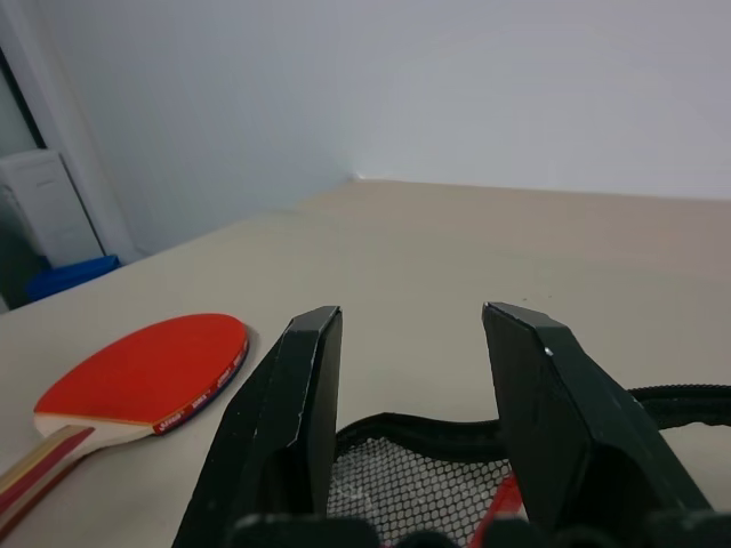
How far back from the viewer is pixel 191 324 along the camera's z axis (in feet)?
1.288

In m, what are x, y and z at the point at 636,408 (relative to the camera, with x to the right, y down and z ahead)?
(0.038, 0.019, 0.062)

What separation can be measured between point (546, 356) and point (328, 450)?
0.039m

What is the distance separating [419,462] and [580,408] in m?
0.166

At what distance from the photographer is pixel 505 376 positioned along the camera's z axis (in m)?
0.087

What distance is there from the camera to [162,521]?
0.228m

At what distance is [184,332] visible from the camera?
0.382 m

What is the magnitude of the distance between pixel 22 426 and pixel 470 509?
1.066 feet

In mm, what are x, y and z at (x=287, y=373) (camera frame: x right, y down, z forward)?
(-11, 15, 69)

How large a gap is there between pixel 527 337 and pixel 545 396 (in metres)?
0.011

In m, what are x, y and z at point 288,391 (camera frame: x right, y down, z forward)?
(-0.010, 0.017, 0.066)

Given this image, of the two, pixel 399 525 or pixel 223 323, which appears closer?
pixel 399 525

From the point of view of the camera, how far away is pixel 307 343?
7.4 cm

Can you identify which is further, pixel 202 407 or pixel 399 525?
pixel 202 407

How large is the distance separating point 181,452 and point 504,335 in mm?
248

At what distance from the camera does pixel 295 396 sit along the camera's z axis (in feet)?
0.212

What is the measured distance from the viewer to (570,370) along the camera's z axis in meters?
0.068

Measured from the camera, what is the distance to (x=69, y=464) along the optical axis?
0.877 feet

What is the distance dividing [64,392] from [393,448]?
260mm

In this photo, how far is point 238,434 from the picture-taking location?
0.061 m
